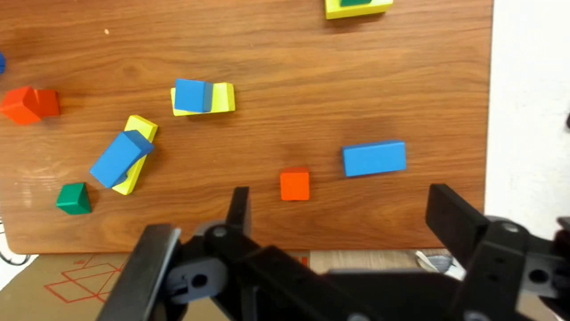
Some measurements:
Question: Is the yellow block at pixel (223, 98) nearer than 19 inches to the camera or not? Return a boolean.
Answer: True

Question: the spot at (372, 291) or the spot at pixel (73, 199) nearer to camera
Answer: spot at (372, 291)

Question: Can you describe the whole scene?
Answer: Colourful toy blocks in red, blue, yellow and green are spread over a brown wooden tabletop, with some resting on others. Black gripper parts fill much of the bottom of the view. A white surface is visible to the right, and some cardboard with red lines is at the lower left.

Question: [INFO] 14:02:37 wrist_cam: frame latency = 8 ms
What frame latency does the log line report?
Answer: 8 ms

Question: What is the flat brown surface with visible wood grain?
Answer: A wooden tabletop

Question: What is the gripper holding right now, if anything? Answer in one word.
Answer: Nothing

